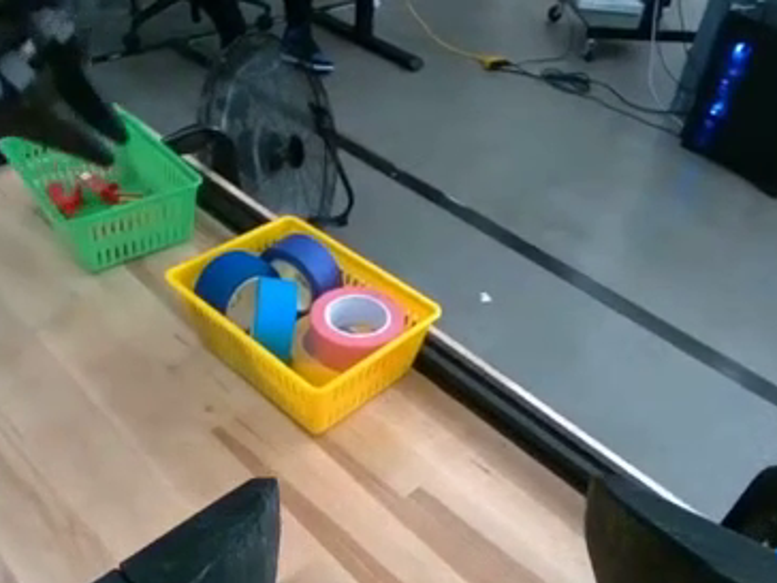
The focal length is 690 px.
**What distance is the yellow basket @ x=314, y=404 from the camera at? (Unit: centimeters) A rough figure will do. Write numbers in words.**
Forty centimetres

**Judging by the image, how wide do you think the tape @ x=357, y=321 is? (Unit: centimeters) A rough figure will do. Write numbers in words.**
Six centimetres

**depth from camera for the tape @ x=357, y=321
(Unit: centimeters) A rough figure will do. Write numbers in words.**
Forty-six centimetres

